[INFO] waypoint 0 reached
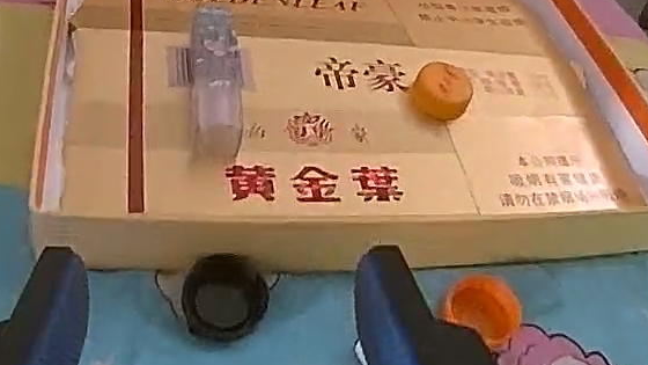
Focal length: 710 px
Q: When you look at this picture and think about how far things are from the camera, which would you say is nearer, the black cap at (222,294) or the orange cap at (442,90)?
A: The black cap.
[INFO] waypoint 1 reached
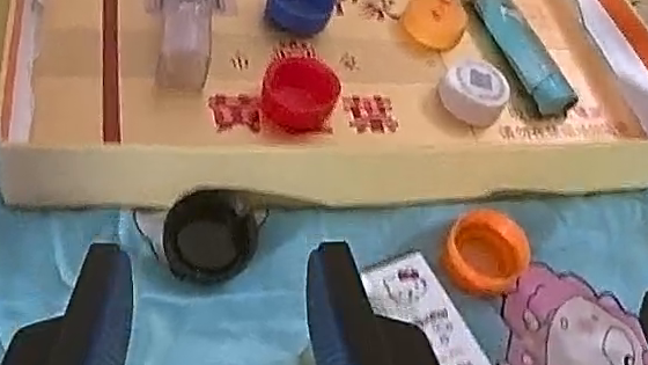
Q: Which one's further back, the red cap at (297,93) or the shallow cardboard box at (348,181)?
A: The red cap.
